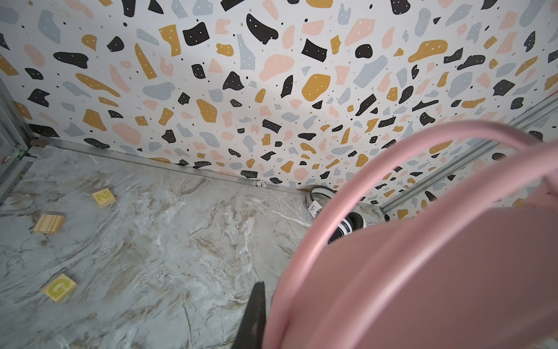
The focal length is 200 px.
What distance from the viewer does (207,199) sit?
0.537 metres

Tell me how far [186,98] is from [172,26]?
12.5 cm

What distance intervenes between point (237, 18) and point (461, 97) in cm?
57.6

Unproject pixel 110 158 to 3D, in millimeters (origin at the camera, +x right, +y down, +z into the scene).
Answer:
(-410, -60, 486)

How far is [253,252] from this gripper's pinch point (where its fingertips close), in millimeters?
443

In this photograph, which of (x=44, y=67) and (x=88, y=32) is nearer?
(x=88, y=32)

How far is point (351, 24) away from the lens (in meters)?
0.357

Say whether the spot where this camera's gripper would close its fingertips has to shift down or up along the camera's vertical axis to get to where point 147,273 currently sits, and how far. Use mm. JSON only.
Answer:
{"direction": "down", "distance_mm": 120}

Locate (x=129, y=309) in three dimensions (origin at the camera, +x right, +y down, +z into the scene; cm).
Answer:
(-26.8, 21.4, 35.8)

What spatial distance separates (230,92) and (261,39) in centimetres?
11.7

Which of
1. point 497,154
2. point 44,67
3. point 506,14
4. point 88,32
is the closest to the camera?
point 88,32

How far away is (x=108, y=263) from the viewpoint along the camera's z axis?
0.379m

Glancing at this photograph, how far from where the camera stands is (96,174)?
17.76 inches

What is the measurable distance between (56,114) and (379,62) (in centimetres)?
69.9

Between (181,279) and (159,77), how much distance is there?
1.273ft

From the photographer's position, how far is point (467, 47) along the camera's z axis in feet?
1.351

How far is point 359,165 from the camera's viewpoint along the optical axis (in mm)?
684

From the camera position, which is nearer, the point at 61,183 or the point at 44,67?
the point at 44,67

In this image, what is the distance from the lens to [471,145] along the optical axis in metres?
0.654

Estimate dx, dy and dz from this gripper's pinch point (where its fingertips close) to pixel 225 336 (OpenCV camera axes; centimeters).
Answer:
(-10.0, 24.0, 30.4)

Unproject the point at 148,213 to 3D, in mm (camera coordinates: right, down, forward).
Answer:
(-295, 66, 456)

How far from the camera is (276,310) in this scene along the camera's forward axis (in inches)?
2.49

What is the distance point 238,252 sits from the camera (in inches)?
19.66

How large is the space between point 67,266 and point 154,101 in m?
0.333

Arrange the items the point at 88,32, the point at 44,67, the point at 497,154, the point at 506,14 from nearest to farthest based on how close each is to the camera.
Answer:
the point at 88,32 → the point at 44,67 → the point at 506,14 → the point at 497,154

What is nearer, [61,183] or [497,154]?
[61,183]

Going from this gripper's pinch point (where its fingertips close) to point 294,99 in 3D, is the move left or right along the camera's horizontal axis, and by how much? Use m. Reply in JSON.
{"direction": "right", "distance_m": 0.045}
